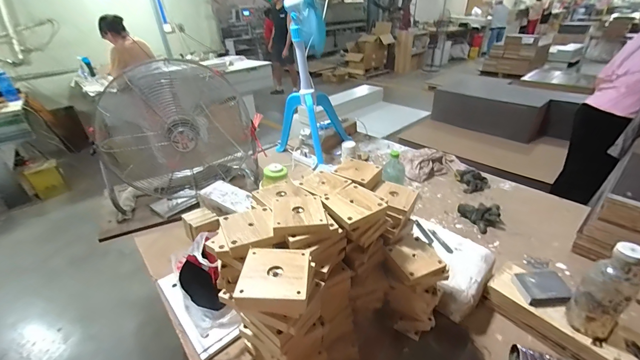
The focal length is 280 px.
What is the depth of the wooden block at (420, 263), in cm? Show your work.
Edges: (385, 263), (446, 263)
Physical size ≈ 11.6 cm
Size in the image = 446 - 385 = 61 px
Depth = focal length · physical size / size in the image = 280 · 11.6 / 61 = 53.2 cm
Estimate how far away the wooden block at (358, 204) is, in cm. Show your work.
Edges: (321, 197), (387, 206)
Physical size ≈ 11.5 cm
Size in the image = √((387 - 321)² + (206 - 197)²) = 67 px
Depth = focal length · physical size / size in the image = 280 · 11.5 / 67 = 48.1 cm
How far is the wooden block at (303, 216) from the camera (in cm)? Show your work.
Edges: (273, 217), (326, 217)
Physical size ≈ 8.5 cm
Size in the image = 326 - 273 = 53 px
Depth = focal length · physical size / size in the image = 280 · 8.5 / 53 = 44.9 cm
